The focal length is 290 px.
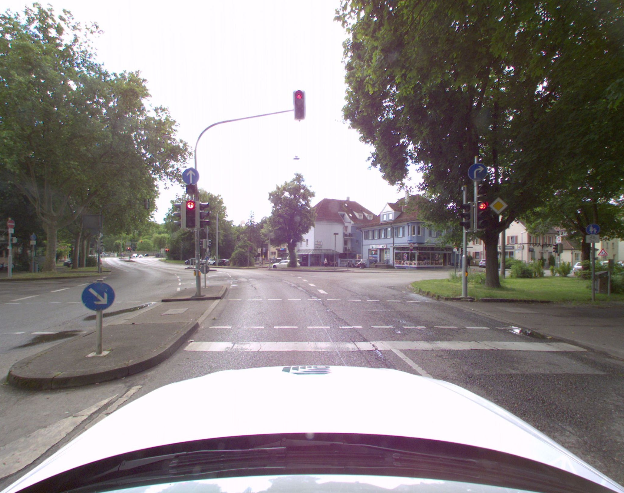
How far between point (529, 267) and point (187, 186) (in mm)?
28771

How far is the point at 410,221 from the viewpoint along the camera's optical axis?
44268 millimetres

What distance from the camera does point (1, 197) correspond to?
25.5 m

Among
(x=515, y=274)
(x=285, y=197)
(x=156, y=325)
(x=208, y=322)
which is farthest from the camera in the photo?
(x=285, y=197)

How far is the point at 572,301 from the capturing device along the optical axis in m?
11.2

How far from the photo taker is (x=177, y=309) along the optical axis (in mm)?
8110

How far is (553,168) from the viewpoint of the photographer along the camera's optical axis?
12.5m

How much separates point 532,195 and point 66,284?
24.6 metres

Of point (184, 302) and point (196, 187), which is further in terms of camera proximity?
point (196, 187)

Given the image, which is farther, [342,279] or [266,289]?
[342,279]

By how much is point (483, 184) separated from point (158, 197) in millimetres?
35039

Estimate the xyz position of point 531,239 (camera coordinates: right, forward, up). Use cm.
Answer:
(3692, 5096, 107)

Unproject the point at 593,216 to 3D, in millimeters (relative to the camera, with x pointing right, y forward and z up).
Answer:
(21544, 23357, 2245)

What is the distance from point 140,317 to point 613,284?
19402 mm

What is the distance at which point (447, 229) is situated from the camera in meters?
17.2

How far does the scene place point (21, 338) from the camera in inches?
215

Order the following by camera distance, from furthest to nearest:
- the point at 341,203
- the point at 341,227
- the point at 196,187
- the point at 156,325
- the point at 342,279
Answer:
1. the point at 341,203
2. the point at 341,227
3. the point at 342,279
4. the point at 196,187
5. the point at 156,325

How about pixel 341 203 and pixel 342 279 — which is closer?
pixel 342 279

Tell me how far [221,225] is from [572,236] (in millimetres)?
64067

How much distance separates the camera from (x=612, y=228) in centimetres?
2345

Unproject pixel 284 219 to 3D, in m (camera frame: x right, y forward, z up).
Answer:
(-3.75, 38.45, 3.50)

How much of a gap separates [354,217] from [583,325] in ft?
184

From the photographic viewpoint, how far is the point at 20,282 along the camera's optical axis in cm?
1822
